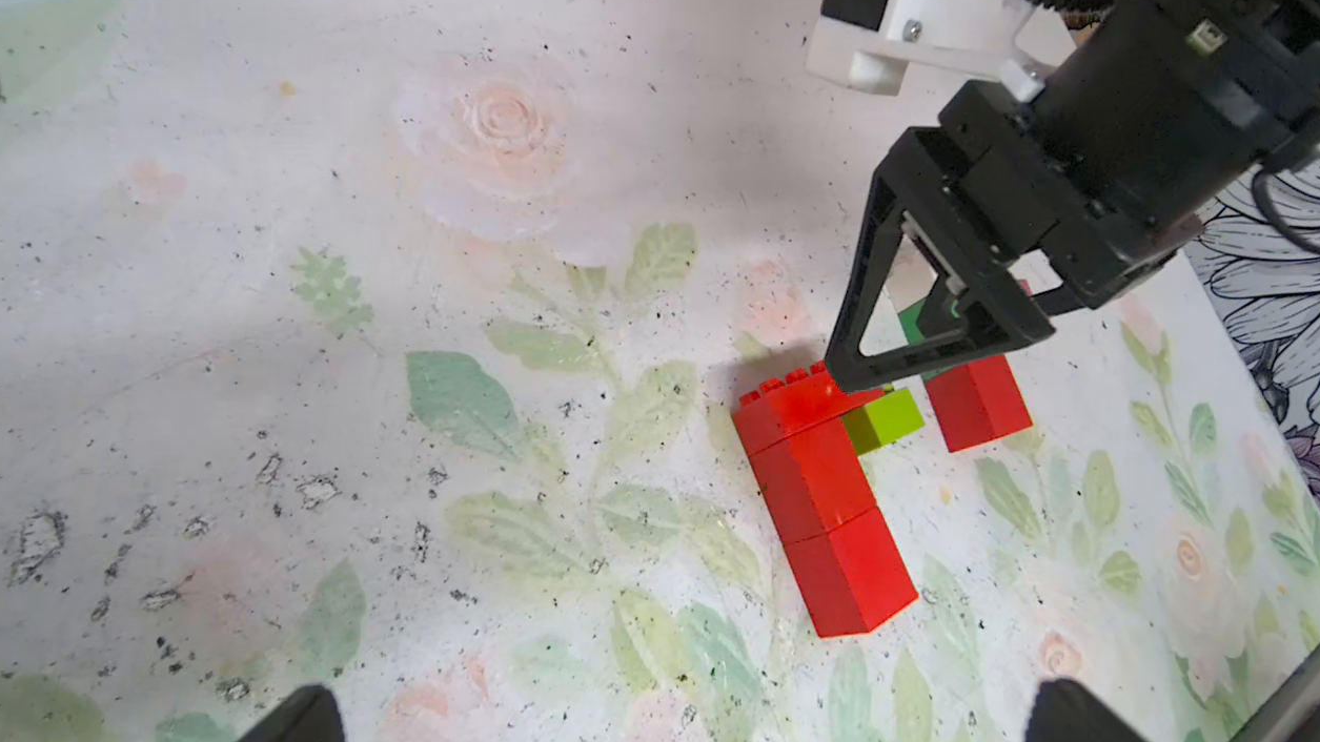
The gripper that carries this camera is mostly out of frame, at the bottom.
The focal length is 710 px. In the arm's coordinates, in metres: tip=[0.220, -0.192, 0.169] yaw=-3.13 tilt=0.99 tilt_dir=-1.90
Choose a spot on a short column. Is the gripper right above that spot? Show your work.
Short column: pixel (824, 482)
Spot straight below the gripper: (463, 704)
Error right in the image ≈ 0.129 m
Error up in the image ≈ 0.075 m
Image right, in the arm's axes = (cos(yaw), sin(yaw)) = (cos(-3.13), sin(-3.13)) = (-1.000, -0.012)
Image up, in the arm's axes = (-sin(yaw), cos(yaw)) = (0.012, -1.000)
Move = error right * image right + error up * image up = 0.129 * (-1.000, -0.012) + 0.075 * (0.012, -1.000) = (-0.128, -0.077) m
New position = tip + move = (0.220, -0.192) + (-0.128, -0.077) = (0.092, -0.269) m
Length of the move = sqrt((-0.128)^2 + (-0.077)^2) = 0.149 m
Lined up (within 0.02 m)? 0.149 >= 0.02, so no
